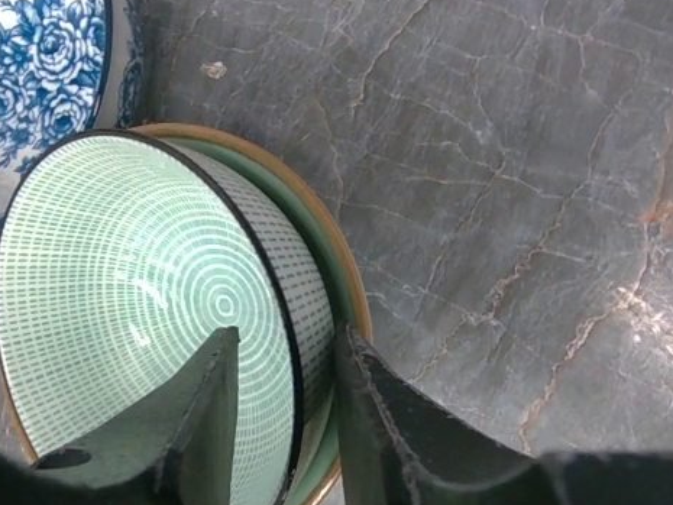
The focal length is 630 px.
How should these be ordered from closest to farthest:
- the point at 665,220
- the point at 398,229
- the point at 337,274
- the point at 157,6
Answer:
the point at 337,274, the point at 665,220, the point at 398,229, the point at 157,6

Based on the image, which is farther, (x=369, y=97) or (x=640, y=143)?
(x=369, y=97)

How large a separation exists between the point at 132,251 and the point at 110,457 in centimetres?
11.8

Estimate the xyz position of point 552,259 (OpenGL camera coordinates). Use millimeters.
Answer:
(65, -2, -196)

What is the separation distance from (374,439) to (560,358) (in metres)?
0.130

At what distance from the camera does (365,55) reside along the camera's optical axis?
21.4cm

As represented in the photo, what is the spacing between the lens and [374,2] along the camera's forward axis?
213mm

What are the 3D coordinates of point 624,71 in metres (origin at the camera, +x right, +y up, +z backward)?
(0.084, 0.053, -0.189)

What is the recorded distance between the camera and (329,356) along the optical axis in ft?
0.473

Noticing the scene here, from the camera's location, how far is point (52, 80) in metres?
0.244

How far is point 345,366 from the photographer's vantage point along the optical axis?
4.50 inches

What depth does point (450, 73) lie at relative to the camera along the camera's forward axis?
0.205 meters

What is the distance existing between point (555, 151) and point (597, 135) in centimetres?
1.2

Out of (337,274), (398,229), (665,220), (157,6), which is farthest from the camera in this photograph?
(157,6)

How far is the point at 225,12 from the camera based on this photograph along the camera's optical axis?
0.230m

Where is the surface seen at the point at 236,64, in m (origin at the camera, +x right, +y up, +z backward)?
(-0.037, 0.069, -0.229)

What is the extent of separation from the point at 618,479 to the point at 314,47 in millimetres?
205

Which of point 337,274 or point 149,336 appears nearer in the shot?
point 337,274

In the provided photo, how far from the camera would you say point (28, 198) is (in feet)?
0.541

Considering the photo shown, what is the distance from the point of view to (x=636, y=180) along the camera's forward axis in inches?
7.42

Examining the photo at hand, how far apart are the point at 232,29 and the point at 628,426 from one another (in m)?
0.187

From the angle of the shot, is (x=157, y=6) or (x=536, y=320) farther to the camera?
(x=157, y=6)

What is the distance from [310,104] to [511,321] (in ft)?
0.326
